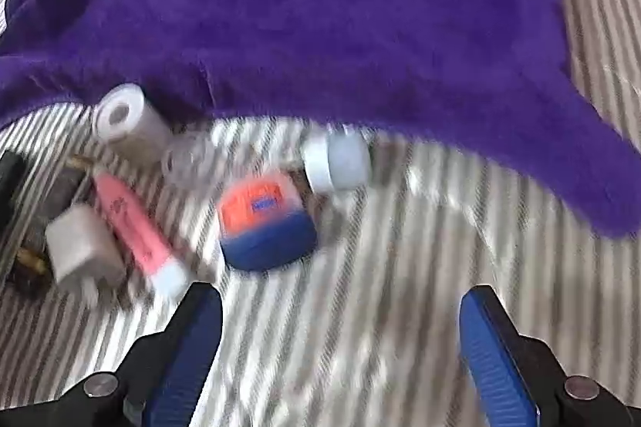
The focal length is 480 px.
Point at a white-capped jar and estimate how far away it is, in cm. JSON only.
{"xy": [337, 159], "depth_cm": 17.9}
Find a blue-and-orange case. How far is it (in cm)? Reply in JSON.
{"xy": [267, 222], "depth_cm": 17.1}
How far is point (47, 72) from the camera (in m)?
0.22
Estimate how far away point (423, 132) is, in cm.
19.4
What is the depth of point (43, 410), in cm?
6.8
